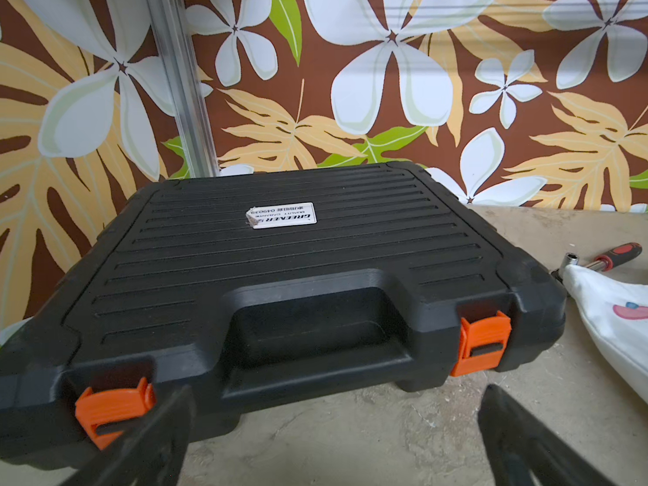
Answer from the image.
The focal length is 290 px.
**Say the depth of pixel (464, 237). Use cm.**
Judging by eye, pixel (464, 237) is 24.0 cm from the camera.

**Please compare pixel (564, 172) and pixel (4, 416) and say which is nearer to the camera.**
Weighing pixel (564, 172) against pixel (4, 416) for camera distance, the nearer is pixel (4, 416).

**Nearer to camera: pixel (590, 304), or pixel (424, 279)?**
In the comparison between pixel (590, 304) and pixel (424, 279), the closer to the camera is pixel (424, 279).

**Distance of pixel (134, 42) from the lens in cm?**
Seen from the camera, pixel (134, 42) lies at a depth of 39.0 cm.

**Taking 40 cm as the threshold, is pixel (256, 453) beyond it from the camera? Answer yes or no.**
No.

